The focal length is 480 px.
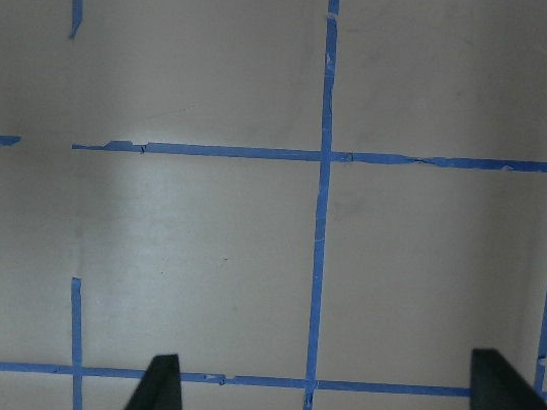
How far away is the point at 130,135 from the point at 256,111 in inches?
4.99

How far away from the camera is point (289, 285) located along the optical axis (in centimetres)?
49.1

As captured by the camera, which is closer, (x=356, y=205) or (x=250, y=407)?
(x=356, y=205)

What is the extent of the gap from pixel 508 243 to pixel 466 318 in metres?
0.088

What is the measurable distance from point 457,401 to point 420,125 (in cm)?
29.2

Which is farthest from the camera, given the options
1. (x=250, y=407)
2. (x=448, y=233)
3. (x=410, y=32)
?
(x=250, y=407)

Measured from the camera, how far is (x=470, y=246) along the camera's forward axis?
47.7 cm

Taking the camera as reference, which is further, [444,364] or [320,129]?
[444,364]

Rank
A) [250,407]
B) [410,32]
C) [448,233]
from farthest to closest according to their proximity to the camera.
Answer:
[250,407] > [448,233] > [410,32]

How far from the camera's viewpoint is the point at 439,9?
442 mm

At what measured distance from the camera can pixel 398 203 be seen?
0.473 m

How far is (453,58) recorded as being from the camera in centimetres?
44.8

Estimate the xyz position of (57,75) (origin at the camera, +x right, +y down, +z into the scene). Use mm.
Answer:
(-210, -126, 466)

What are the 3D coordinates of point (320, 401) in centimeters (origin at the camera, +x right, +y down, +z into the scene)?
(5.0, 20.7, 51.0)

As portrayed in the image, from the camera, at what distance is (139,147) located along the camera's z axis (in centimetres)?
47.5

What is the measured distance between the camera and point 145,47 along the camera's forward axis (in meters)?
0.458

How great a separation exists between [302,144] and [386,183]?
9.1 cm

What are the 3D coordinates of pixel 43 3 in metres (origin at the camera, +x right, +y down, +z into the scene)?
(-0.219, -0.192, 0.456)

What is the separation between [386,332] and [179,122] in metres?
0.299

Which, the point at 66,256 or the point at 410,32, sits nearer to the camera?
the point at 410,32

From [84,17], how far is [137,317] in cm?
30.1

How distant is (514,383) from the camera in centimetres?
12.1

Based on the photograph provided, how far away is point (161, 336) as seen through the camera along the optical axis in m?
0.506
